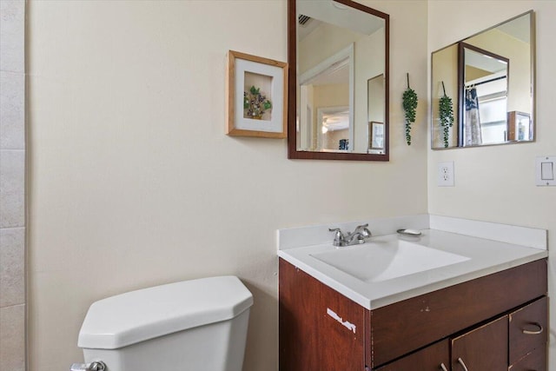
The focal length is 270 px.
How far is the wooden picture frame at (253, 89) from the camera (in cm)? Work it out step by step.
Edges: (256, 55), (256, 137)
Actual span ≈ 30.6 cm
Span in pixels = 137 - 55 = 82 px
Depth = focal length * actual span / span in pixels = 270 * 30.6 / 82 = 100.8 cm
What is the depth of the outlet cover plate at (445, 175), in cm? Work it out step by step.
Edges: (445, 162), (445, 186)
Actual span ≈ 12.4 cm
Span in pixels = 186 - 162 = 24 px
Depth = focal length * actual span / span in pixels = 270 * 12.4 / 24 = 139.5 cm
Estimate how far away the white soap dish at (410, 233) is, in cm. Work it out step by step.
Edges: (396, 231), (421, 233)
Actual span ≈ 12.1 cm
Span in pixels = sqrt((421 - 396)^2 + (233 - 231)^2) = 25 px
Depth = focal length * actual span / span in pixels = 270 * 12.1 / 25 = 130.7 cm
